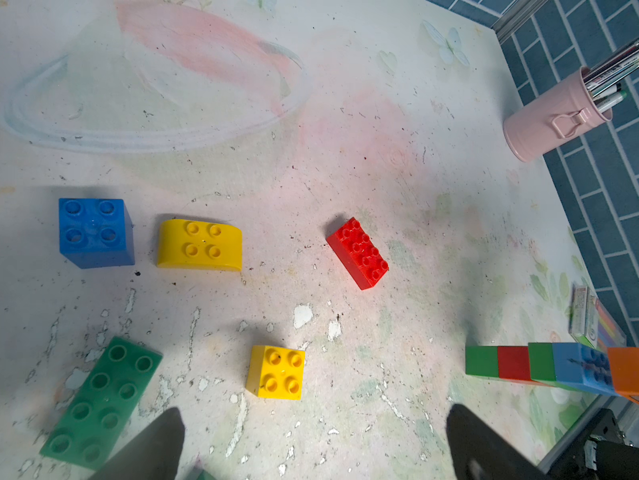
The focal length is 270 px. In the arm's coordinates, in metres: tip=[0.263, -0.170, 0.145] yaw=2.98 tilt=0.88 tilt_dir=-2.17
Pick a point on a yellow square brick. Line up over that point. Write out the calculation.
Yellow square brick: at (276, 365)
Spot straight below the gripper: (236, 375)
Offset right in the picture ≈ 0.019 m
Offset up in the picture ≈ 0.008 m
Picture right, in the arm's axes = (cos(yaw), sin(yaw)) = (cos(2.98), sin(2.98)) = (-0.987, 0.161)
Picture up, in the arm's axes = (-sin(yaw), cos(yaw)) = (-0.161, -0.987)
Move = offset right * picture right + offset up * picture up = 0.019 * (-0.987, 0.161) + 0.008 * (-0.161, -0.987) = (-0.020, -0.005) m
Target = tip + move = (0.263, -0.170) + (-0.020, -0.005) = (0.243, -0.175) m
Length of the move = sqrt((-0.020)^2 + (-0.005)^2) = 0.021 m
Lined up already (within 0.02 m)? 0.021 >= 0.02, so no
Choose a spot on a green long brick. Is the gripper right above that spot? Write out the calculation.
Green long brick: at (82, 439)
Spot straight below the gripper: (236, 375)
Offset right in the picture ≈ -0.087 m
Offset up in the picture ≈ -0.025 m
Picture right, in the arm's axes = (cos(yaw), sin(yaw)) = (cos(2.98), sin(2.98)) = (-0.987, 0.161)
Picture up, in the arm's axes = (-sin(yaw), cos(yaw)) = (-0.161, -0.987)
Move = offset right * picture right + offset up * picture up = -0.087 * (-0.987, 0.161) + (-0.025) * (-0.161, -0.987) = (0.090, 0.011) m
Target = tip + move = (0.263, -0.170) + (0.090, 0.011) = (0.353, -0.159) m
Length of the move = sqrt(0.090^2 + 0.011^2) = 0.091 m
Lined up (within 0.02 m)? 0.091 >= 0.02, so no
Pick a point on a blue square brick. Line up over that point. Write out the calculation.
Blue square brick: at (96, 224)
Spot straight below the gripper: (236, 375)
Offset right in the picture ≈ -0.098 m
Offset up in the picture ≈ 0.087 m
Picture right, in the arm's axes = (cos(yaw), sin(yaw)) = (cos(2.98), sin(2.98)) = (-0.987, 0.161)
Picture up, in the arm's axes = (-sin(yaw), cos(yaw)) = (-0.161, -0.987)
Move = offset right * picture right + offset up * picture up = -0.098 * (-0.987, 0.161) + 0.087 * (-0.161, -0.987) = (0.083, -0.102) m
Target = tip + move = (0.263, -0.170) + (0.083, -0.102) = (0.346, -0.272) m
Length of the move = sqrt(0.083^2 + (-0.102)^2) = 0.132 m
Lined up already (within 0.02 m)? 0.132 >= 0.02, so no
